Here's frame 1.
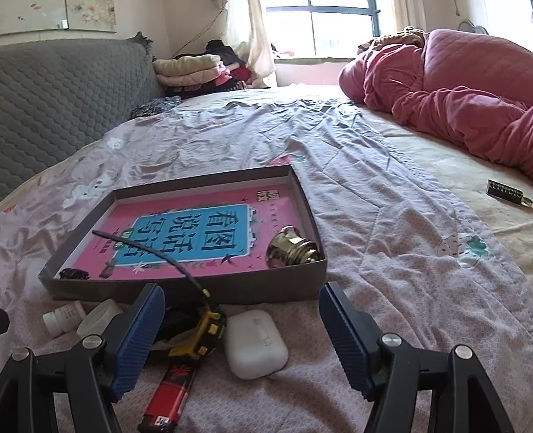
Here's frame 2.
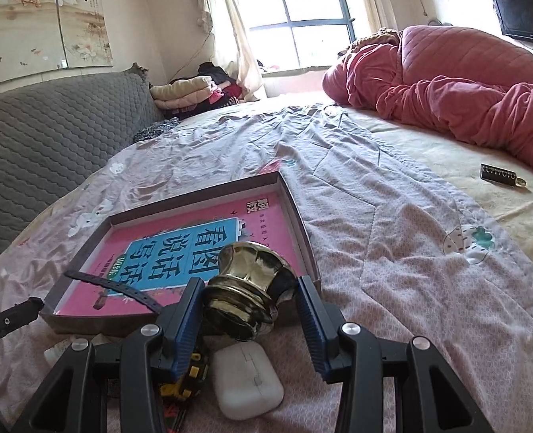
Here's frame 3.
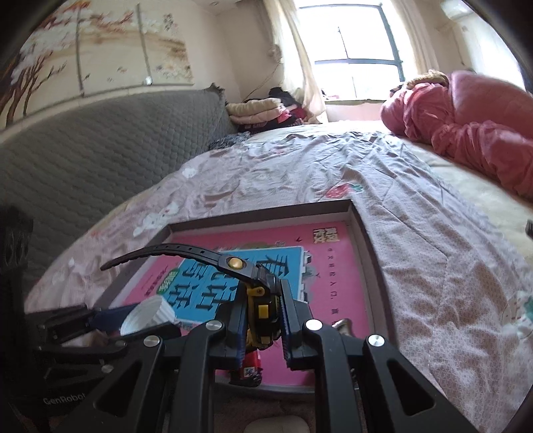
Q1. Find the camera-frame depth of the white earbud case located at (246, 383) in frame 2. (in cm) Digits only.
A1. 13.0

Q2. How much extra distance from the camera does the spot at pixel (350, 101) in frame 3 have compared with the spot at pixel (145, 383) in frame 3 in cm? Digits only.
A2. 210.2

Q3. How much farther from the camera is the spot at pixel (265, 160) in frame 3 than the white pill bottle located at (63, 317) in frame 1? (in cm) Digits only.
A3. 45.2

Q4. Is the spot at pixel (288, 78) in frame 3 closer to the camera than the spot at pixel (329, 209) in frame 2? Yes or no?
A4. no

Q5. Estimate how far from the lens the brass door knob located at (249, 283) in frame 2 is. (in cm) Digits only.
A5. 10.5

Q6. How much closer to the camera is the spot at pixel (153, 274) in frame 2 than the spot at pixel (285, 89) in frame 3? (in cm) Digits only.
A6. 190.4

